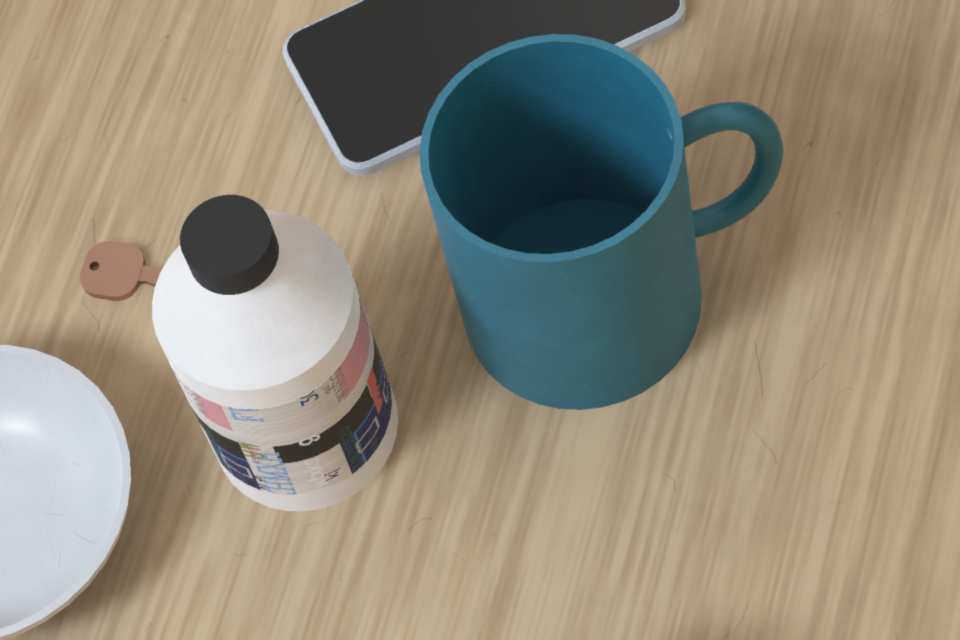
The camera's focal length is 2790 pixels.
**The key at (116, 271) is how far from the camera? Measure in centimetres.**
approx. 105.8 centimeters

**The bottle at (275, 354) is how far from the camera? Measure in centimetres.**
approx. 91.3 centimeters

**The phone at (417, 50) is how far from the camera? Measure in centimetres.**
approx. 108.1 centimeters

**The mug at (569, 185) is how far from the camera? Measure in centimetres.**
approx. 103.7 centimeters

